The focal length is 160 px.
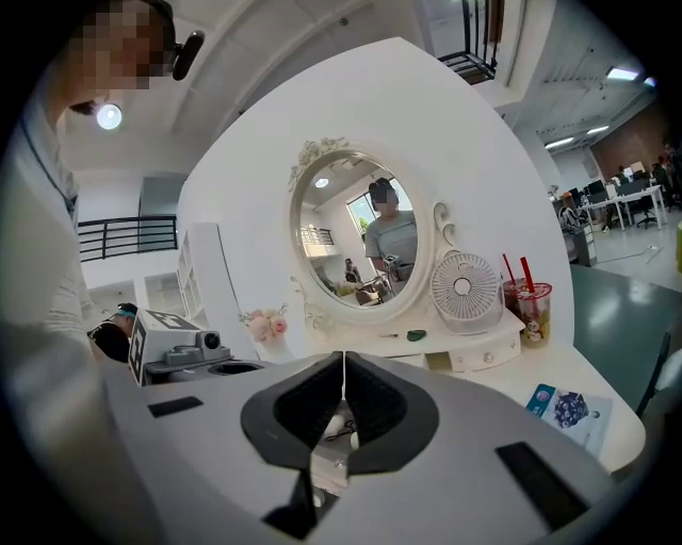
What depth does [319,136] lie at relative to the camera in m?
0.52

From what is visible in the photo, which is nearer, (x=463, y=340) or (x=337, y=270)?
(x=463, y=340)

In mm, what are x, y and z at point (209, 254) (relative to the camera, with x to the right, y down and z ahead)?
(-1038, -138, 1032)

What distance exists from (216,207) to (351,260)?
52.35 inches

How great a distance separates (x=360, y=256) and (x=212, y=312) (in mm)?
1108

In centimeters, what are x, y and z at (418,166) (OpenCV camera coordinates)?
(22.0, -31.3, 39.8)

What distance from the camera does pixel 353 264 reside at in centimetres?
58.6

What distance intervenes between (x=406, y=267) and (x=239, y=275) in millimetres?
1070

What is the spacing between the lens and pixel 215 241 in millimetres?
1101

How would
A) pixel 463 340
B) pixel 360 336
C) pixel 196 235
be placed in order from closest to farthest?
1. pixel 463 340
2. pixel 360 336
3. pixel 196 235

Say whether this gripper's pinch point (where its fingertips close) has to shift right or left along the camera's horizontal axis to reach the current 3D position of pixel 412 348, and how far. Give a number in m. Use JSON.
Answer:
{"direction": "right", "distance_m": 0.184}

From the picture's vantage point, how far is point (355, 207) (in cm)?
54.8

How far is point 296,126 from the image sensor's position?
0.58 meters

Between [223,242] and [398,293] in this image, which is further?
[223,242]

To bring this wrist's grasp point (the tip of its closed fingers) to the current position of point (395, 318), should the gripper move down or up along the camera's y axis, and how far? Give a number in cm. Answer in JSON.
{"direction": "down", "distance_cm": 9.3}

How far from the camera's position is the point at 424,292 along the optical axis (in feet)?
1.42

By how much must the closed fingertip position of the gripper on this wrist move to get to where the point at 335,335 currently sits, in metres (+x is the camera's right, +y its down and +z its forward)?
(-0.026, 0.202, 0.517)

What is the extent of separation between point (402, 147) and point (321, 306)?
0.62m

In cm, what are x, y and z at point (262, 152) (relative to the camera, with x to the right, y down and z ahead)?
(-45.3, -67.5, 72.4)

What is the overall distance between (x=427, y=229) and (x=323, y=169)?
18.26 inches

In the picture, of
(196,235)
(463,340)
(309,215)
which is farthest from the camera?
(196,235)

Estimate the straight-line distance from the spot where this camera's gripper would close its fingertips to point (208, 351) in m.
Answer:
0.14

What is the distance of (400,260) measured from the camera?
1.601ft

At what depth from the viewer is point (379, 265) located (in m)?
0.53

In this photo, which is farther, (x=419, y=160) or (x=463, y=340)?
(x=419, y=160)

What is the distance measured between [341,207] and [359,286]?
30.5cm

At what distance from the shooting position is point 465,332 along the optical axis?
30.6 cm
